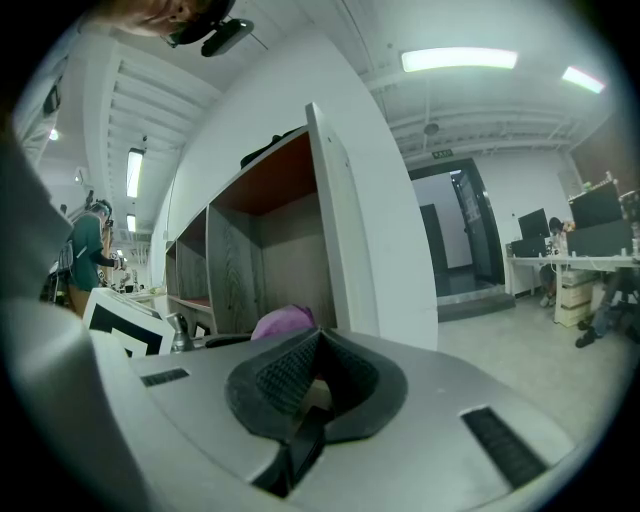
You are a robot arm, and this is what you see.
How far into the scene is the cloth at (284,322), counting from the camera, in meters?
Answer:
About 0.156 meters.
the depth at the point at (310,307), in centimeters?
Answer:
Estimated at 28.9 centimeters.
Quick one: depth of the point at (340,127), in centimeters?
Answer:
It's 26.8 centimeters away.
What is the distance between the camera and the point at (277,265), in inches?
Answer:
That's 13.1 inches.
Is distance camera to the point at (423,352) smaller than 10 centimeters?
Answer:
yes
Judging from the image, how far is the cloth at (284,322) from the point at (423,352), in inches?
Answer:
I'd say 5.4 inches.
